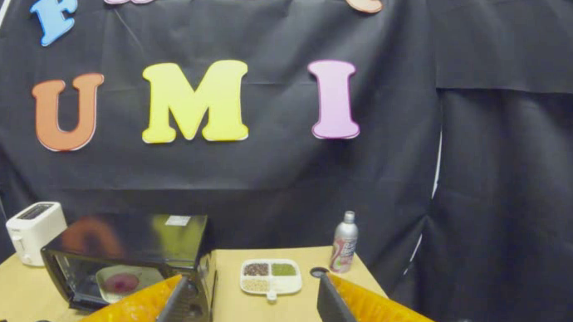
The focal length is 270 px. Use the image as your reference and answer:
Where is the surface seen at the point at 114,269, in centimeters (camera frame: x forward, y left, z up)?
(46.3, 38.7, -27.9)

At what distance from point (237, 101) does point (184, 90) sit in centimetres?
18.2

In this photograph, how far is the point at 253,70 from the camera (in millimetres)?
833

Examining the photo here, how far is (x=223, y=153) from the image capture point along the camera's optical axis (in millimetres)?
842

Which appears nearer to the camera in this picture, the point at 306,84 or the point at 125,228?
the point at 125,228

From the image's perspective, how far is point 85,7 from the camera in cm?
60.9

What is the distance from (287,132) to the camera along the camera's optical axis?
0.863m

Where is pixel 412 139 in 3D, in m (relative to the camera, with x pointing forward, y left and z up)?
(0.921, -0.477, 0.096)

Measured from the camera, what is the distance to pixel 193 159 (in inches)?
32.49

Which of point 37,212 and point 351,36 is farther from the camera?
point 351,36

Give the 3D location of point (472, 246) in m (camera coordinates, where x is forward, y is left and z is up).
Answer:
(0.698, -0.653, -0.310)

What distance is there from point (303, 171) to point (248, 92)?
346mm

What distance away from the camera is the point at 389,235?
3.170ft

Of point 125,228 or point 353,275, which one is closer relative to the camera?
point 125,228

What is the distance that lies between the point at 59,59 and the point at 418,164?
1.411 m

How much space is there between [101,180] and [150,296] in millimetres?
837

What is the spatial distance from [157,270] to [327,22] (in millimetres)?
988

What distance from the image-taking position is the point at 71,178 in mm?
706

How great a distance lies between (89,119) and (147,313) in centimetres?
87.7

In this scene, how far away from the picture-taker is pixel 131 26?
27.59 inches

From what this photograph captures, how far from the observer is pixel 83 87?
2.205 ft
